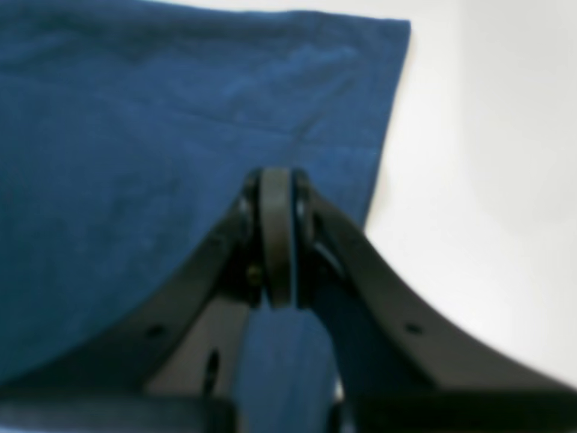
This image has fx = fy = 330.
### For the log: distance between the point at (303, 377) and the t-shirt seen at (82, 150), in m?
0.172 m

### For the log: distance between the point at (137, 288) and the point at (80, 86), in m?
0.129 m

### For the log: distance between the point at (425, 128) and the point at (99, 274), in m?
0.200 m

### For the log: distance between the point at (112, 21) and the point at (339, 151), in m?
0.158 m

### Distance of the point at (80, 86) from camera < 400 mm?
Yes

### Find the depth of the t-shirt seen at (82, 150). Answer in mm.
182 mm

